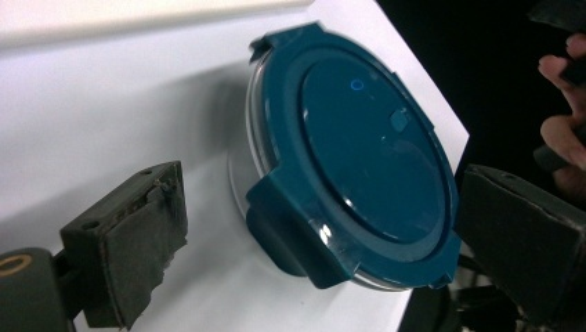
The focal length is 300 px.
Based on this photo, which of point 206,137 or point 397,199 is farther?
point 206,137

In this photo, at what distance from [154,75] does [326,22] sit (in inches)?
8.66

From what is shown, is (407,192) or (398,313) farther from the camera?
(398,313)

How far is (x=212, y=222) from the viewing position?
0.159 metres

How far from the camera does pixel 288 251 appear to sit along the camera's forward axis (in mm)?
120

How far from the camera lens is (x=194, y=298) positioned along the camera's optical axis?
0.138 metres

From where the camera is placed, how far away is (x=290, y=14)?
0.955 feet

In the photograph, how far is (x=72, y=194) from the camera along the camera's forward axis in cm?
12.7

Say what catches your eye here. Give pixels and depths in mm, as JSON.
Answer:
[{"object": "lid", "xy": [360, 158], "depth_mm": 144}]

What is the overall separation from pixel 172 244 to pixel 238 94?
0.141 metres

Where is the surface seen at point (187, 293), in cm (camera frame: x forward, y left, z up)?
(13.7, 4.8, -5.9)

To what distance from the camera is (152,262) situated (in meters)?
0.075

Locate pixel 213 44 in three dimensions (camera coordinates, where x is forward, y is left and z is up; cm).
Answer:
(21.3, 5.6, 8.6)

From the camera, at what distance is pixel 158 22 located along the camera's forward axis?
0.583 feet

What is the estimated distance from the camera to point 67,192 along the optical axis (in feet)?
0.414

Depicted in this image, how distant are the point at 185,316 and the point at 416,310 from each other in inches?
8.64

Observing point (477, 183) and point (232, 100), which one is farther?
point (232, 100)

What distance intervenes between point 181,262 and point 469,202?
0.123 metres
